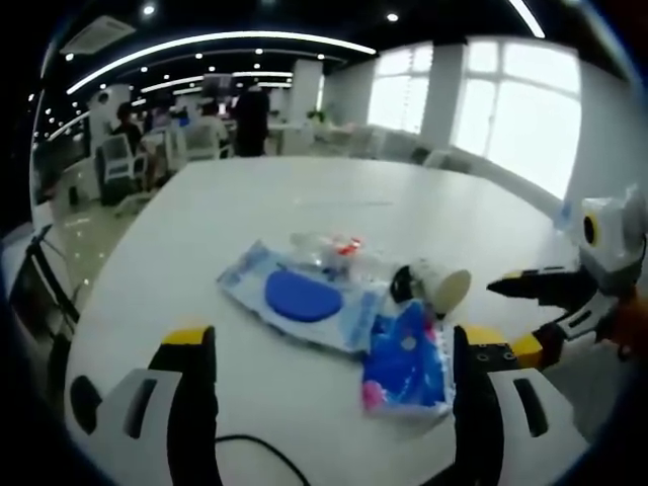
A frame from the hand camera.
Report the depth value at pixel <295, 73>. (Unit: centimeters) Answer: 425.2 cm
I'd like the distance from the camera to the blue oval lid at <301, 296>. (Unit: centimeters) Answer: 27.1 cm
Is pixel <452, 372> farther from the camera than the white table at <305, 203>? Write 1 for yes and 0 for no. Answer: 0
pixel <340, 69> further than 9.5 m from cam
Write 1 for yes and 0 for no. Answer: 0
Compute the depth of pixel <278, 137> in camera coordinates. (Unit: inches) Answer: 116.7 in
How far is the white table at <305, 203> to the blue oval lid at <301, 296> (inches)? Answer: 12.8 in
